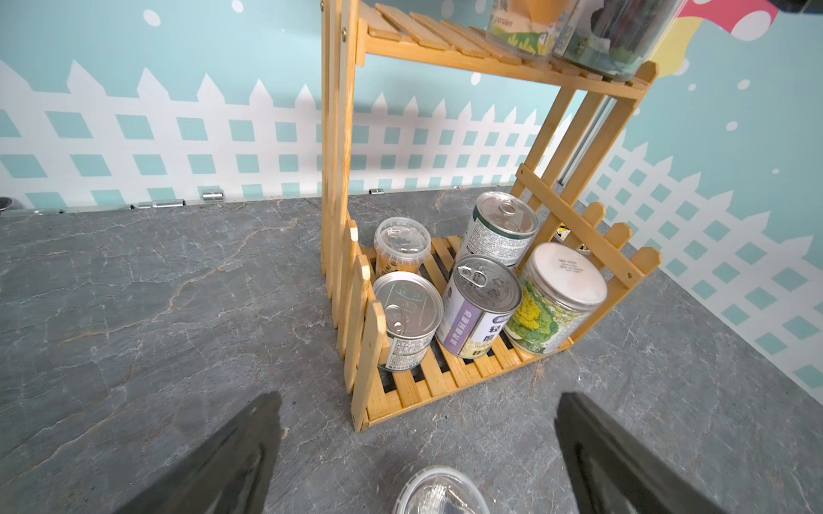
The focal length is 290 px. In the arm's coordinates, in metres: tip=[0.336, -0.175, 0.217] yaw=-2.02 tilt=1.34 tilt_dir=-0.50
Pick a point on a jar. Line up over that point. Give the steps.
Jar: at (561, 281)
Spot straight below the gripper: below the image
Error right in the image ≈ 0.172 m
Error up in the image ≈ 0.168 m
Image right, in the arm's axes = (cos(yaw), sin(yaw)) = (cos(-2.02), sin(-2.02)) = (-0.434, -0.901)
Image up, in the arm's axes = (-sin(yaw), cos(yaw)) = (0.901, -0.434)
Move = error right × image right + error up × image up = 0.172 × (-0.434, -0.901) + 0.168 × (0.901, -0.434) = (0.077, -0.228) m
Target = tip + move = (0.336, -0.175) + (0.077, -0.228) = (0.413, -0.403) m
Length of the move = √(0.077² + (-0.228)²) = 0.241 m
Lined up to begin with (within 0.02 m)? 0.241 ≥ 0.02, so no
